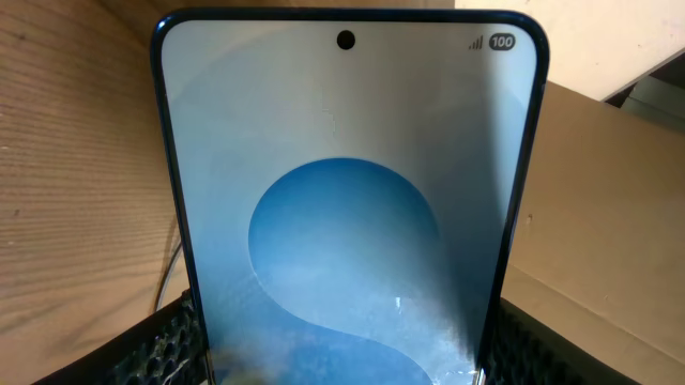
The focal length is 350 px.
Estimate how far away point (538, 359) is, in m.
0.068
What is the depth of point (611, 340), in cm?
72.0
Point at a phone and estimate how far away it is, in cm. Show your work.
Pixel: (348, 113)
Endpoints: (174, 196), (520, 196)
Size in pixels = 520 - 174 = 346 px
True size ~ 7.4 cm
Distance from the camera = focal length * true size / size in pixels = 350 * 7.4 / 346 = 7.5 cm
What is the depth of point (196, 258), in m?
0.081
